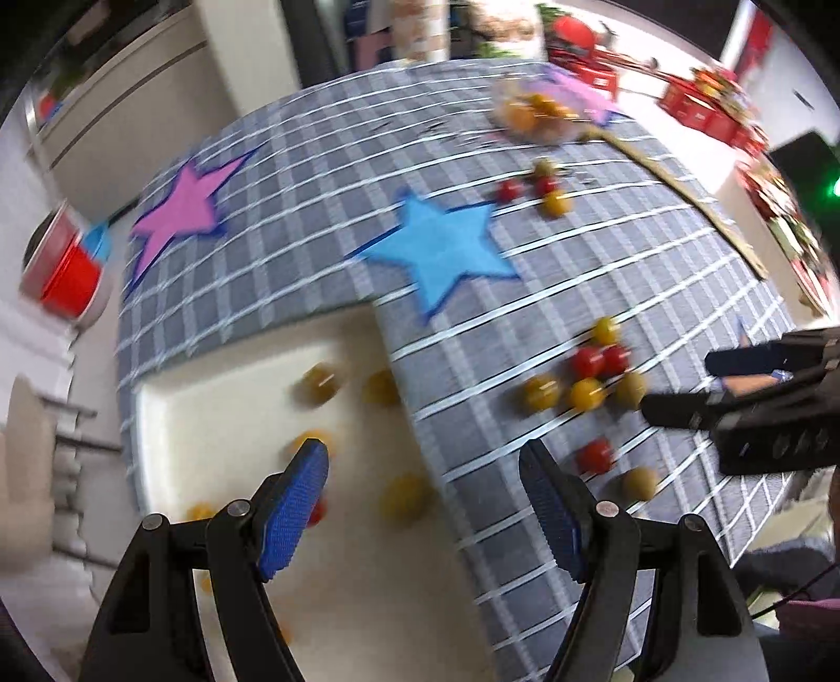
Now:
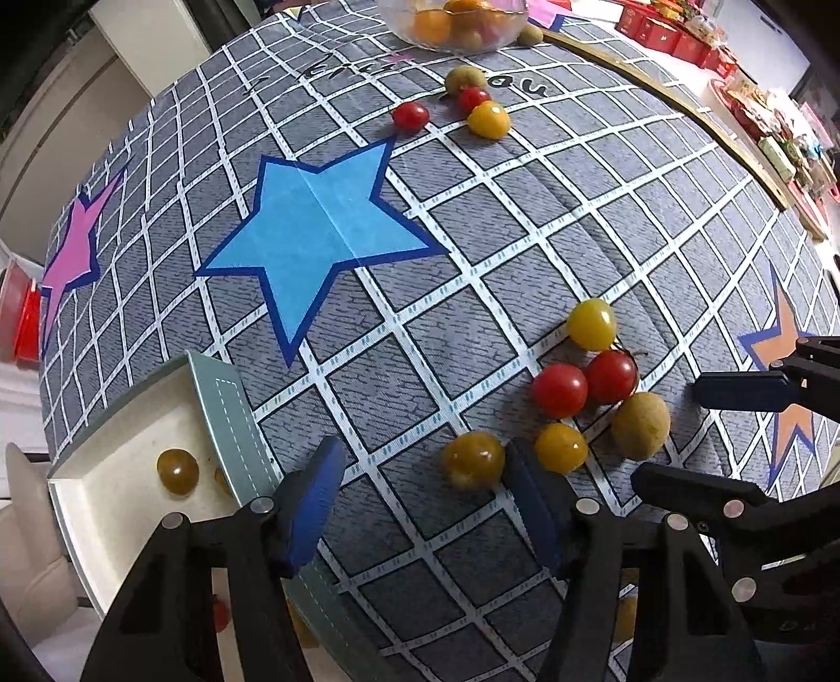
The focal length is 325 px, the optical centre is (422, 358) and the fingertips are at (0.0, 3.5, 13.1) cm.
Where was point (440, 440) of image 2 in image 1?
[517, 382]
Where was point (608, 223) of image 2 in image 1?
[623, 277]
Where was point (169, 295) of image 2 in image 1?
[315, 266]
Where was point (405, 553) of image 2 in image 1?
[493, 451]
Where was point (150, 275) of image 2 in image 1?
[294, 248]
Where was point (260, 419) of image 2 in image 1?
[404, 354]
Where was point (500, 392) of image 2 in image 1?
[551, 361]
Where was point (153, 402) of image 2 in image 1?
[304, 333]
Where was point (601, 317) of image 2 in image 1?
[611, 325]
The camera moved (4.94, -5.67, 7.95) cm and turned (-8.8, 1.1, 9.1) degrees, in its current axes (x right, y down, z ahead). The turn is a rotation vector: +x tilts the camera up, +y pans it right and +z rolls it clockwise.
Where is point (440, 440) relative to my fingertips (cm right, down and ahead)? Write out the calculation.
In image 1: (517, 382)
Lens distortion: small
With the camera's turn undone = (517, 382) rotated by (8.8, -1.1, -9.1) degrees = (509, 317)
Parallax in y = 317 - 440 = -123 px
Pixels from centre = 317 - 358 = -41 px
Depth = (focal length * move down - pixels from centre * move ahead) / parallax = (325 * (-5.67) - (-41) * 7.95) / (-123) = (-1842.75 - (-325.95)) / (-123) = -1516.8 / (-123) = 12.3 cm
Right of the camera = (x - centre x) * depth / focal length = (440 - 422) * 12.3 / 325 = 0.7 cm
Down from the camera = (y - centre y) * depth / focal length = (440 - 358) * 12.3 / 325 = 3.1 cm
Offset = (right, down, depth) - fingertips = (0.7, 3.1, 12.3) - (0.0, 3.5, 13.1) = (0.7, -0.4, -0.8) cm
Between the fingers? yes
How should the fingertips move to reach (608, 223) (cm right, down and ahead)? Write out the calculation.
In image 1: (623, 277)
Lens distortion: too large to triangulate
Depth by eye: about 13.8 cm
Right of the camera: about 9.6 cm
Down from the camera: about -7.0 cm
Offset = (right, down, depth) - fingertips = (9.6, -7.0, 13.8) - (0.0, 3.5, 13.1) = (9.6, -10.5, 0.7) cm
Between the fingers? no
